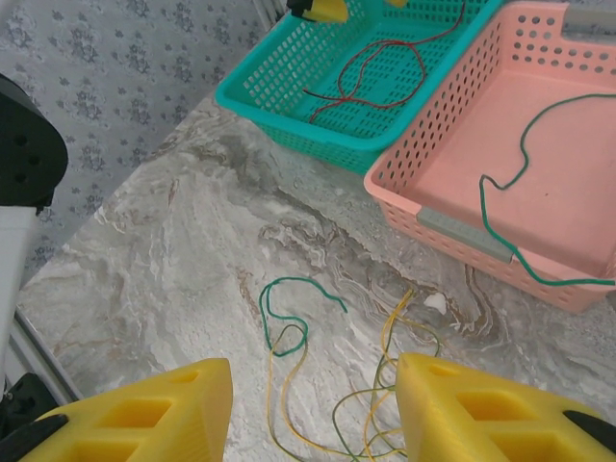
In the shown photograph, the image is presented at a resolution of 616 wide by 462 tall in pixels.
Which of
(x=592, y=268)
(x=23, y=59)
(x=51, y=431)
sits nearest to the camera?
(x=51, y=431)

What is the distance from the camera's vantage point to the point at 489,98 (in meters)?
0.460

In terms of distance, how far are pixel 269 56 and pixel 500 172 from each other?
12.89 inches

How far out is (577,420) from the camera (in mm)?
60

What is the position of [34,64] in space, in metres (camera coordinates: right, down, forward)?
(-0.389, -0.237, 0.526)

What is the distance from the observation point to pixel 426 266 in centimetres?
37.6

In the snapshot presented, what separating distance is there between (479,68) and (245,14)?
20.76 inches

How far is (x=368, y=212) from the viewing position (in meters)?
0.433

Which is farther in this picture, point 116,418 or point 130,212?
point 130,212

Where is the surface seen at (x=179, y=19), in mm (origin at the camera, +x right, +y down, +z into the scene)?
(-230, -375, 660)

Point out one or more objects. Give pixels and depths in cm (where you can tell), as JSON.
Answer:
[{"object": "pink basket", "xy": [452, 231], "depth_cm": 29.7}, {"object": "short green cable", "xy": [264, 315]}]

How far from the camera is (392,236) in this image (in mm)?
407

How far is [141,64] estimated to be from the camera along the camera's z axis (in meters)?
0.637

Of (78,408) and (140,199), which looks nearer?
(78,408)

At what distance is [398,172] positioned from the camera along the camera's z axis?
1.279 feet

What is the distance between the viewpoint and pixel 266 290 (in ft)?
1.384

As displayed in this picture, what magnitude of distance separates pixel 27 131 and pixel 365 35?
534mm

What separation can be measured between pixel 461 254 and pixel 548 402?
0.300 metres
